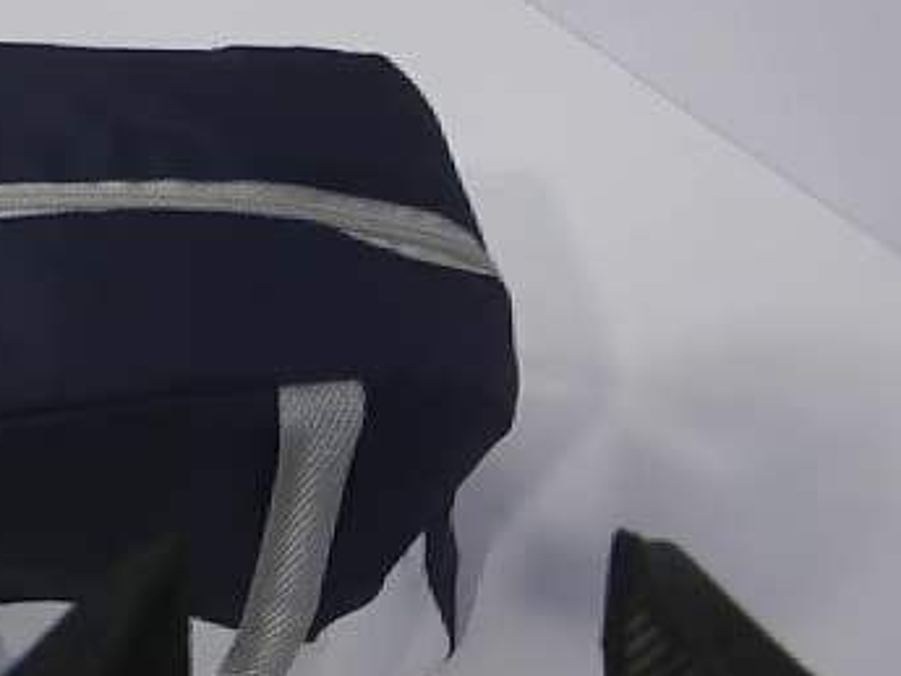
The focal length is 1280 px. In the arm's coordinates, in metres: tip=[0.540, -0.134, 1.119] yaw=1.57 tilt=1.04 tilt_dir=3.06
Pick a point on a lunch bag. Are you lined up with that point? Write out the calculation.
Lunch bag: pixel (32, 332)
Where the gripper would land if it went straight down: below the picture
Gap right in the picture ≈ -0.059 m
Gap up in the picture ≈ 0.116 m
Picture right, in the arm's axes = (cos(yaw), sin(yaw)) = (cos(1.57), sin(1.57)) = (0.001, 1.000)
Picture up, in the arm's axes = (-sin(yaw), cos(yaw)) = (-1.000, 0.001)
Move = gap right × picture right + gap up × picture up = -0.059 × (0.001, 1.000) + 0.116 × (-1.000, 0.001) = (-0.116, -0.059) m
Goal = tip + move = (0.540, -0.134) + (-0.116, -0.059) = (0.424, -0.193) m
Distance to move = √((-0.116)² + (-0.059)²) = 0.130 m
Lined up (within 0.02 m)? 0.130 ≥ 0.02, so no
